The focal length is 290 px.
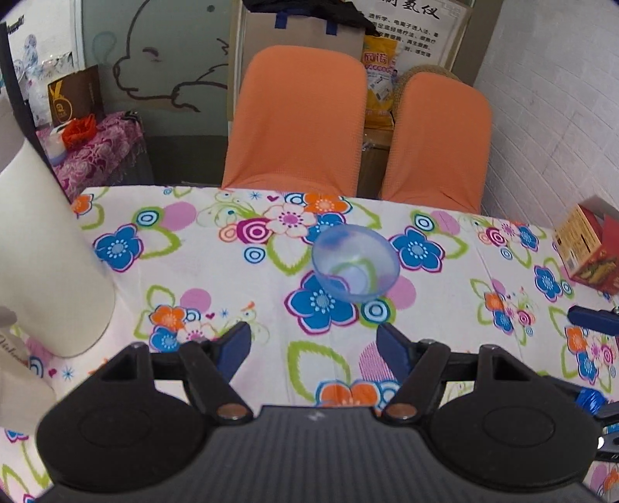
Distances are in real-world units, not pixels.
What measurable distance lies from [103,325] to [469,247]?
0.512 metres

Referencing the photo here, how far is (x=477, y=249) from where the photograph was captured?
417 mm

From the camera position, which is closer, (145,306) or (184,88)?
(145,306)

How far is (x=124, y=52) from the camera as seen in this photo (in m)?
0.833

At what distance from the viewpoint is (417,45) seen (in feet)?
3.011

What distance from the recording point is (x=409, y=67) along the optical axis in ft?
3.293

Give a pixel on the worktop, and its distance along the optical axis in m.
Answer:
(232, 279), 0.316 m

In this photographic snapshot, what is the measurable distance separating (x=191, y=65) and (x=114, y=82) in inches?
16.86

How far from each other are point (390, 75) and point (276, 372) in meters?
1.143

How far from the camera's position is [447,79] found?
693mm

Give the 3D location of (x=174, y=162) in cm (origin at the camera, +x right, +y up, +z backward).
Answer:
(-77.5, 50.4, -133.9)

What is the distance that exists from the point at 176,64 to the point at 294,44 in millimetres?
597

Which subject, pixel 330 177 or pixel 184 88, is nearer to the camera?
pixel 330 177

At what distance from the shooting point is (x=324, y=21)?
28.59 inches

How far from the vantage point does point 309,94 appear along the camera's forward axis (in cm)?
67.3

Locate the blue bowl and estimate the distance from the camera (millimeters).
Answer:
(355, 263), 359 millimeters

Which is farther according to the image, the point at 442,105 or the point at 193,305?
the point at 442,105

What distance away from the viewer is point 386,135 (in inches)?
42.52

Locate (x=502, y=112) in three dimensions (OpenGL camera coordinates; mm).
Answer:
(722, 571, -865)
